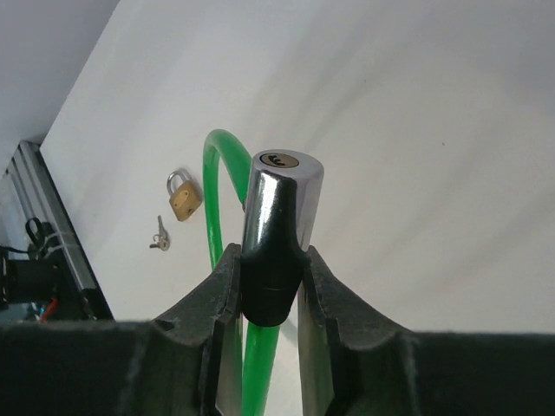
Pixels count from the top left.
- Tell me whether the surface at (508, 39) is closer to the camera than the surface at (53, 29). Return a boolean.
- True
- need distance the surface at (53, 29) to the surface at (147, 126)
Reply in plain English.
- The segment joining the surface at (53, 29) and the surface at (147, 126) has a length of 29 centimetres.
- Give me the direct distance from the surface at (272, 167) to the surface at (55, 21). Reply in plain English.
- Measured point to point, the surface at (272, 167) and the surface at (55, 21) are 68 centimetres apart.
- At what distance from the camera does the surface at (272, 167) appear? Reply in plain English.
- From the lens, the surface at (272, 167) is about 10 centimetres away.
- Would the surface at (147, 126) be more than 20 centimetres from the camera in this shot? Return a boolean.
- True
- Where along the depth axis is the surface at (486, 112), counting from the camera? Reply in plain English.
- The range from the camera to the surface at (486, 112) is 27 centimetres.
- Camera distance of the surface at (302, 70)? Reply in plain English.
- The camera sees the surface at (302, 70) at a depth of 37 centimetres.
